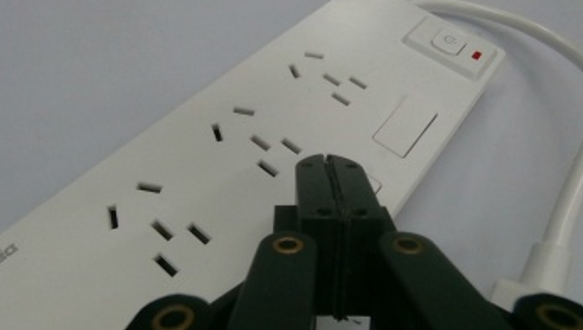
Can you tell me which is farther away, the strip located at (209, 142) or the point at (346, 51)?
The point at (346, 51)
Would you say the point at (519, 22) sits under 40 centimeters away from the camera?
Yes
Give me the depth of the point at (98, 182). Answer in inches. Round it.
About 5 inches
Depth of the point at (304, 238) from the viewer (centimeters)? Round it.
About 7 centimeters
